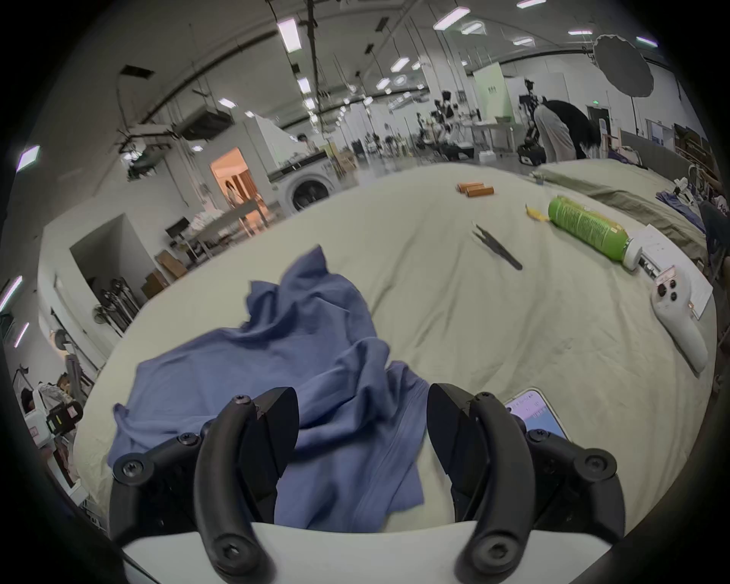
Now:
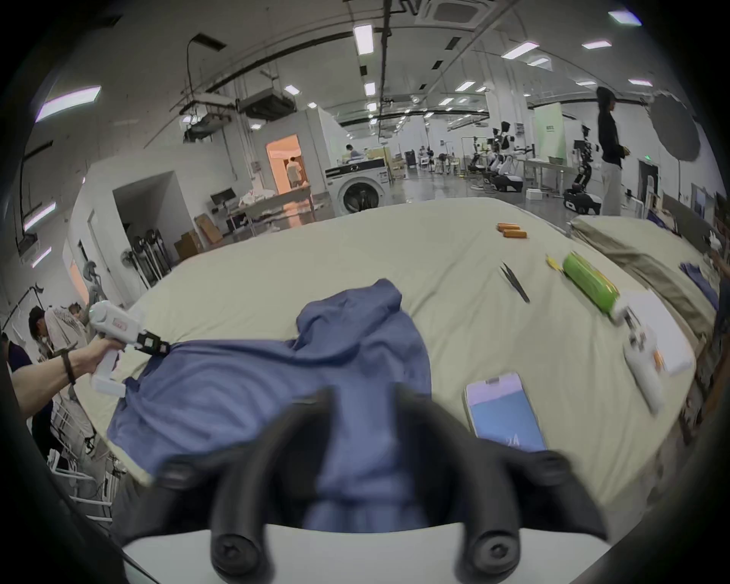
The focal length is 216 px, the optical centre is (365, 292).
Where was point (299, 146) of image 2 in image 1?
[243, 158]
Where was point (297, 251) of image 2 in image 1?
[240, 268]
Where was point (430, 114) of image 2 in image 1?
[370, 100]
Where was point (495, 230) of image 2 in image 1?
[456, 193]
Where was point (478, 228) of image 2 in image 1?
[436, 195]
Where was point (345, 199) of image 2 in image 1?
[294, 200]
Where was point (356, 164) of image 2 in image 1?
[298, 161]
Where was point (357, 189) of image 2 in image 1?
[306, 188]
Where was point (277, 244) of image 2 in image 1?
[223, 265]
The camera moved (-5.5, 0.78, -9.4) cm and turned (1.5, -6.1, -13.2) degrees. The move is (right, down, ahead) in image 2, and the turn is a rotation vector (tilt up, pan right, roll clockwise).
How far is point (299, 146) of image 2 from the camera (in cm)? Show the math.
Same point in image 1: (243, 158)
Lens distortion: too large to triangulate
Depth ≈ 559.1 cm
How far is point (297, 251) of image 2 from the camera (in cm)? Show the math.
Same point in image 1: (240, 268)
Lens distortion: too large to triangulate
Depth ≈ 71.0 cm
